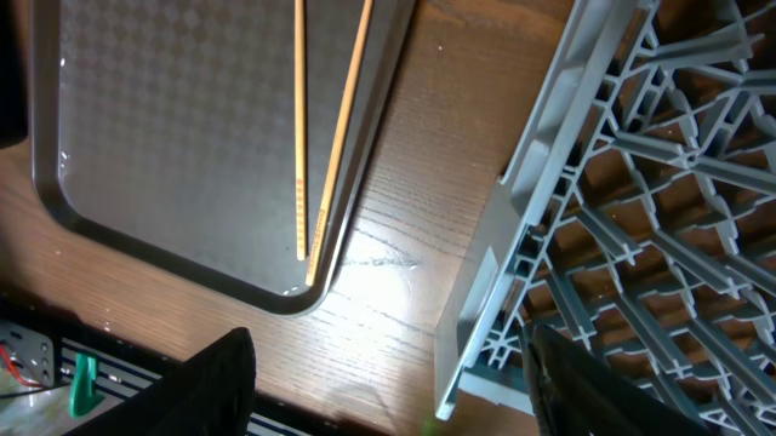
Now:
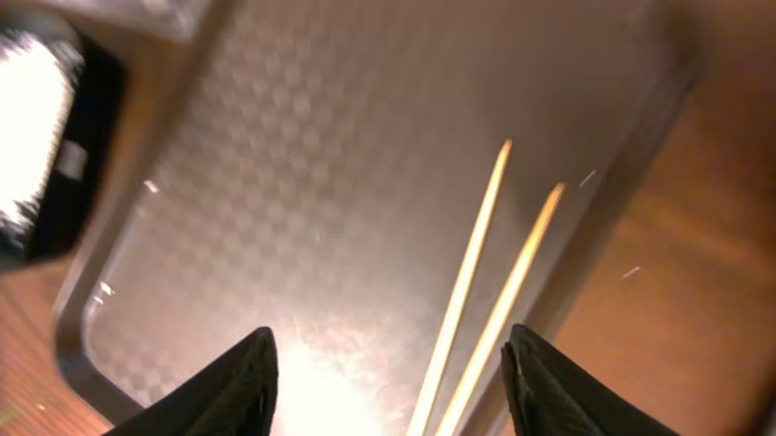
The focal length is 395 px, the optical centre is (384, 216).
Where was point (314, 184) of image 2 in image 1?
[189, 30]
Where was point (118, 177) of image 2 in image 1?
[32, 60]
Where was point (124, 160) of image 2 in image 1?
[30, 43]
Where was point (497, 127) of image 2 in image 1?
out of view
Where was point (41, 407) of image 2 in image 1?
[58, 252]
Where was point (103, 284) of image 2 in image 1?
[60, 152]
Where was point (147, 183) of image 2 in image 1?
[58, 60]
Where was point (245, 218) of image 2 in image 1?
[146, 73]
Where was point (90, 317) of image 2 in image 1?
[60, 179]
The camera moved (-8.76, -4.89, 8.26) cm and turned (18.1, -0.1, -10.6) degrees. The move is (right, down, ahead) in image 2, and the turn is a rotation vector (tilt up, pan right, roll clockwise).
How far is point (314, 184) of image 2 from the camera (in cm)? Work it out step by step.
In image 1: (189, 30)
Lens distortion: small
Without the rotation = (189, 30) rotated by (-18.1, 0.1, 10.6) degrees = (232, 138)
Disparity in x = 232 − 314 = -82 px
Pixels from centre = 232 − 384 = -152 px
Depth = (focal length × move right − pixels from centre × move ahead) ÷ disparity = (395 × (-8.76) − (-152) × 8.26) ÷ (-82) = (-3460.2 − (-1255.52)) ÷ (-82) = -2204.68 ÷ (-82) = 26.9 cm
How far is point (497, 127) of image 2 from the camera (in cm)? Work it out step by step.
In image 1: out of view, so can't triangulate
Depth ≈ 23.8 cm
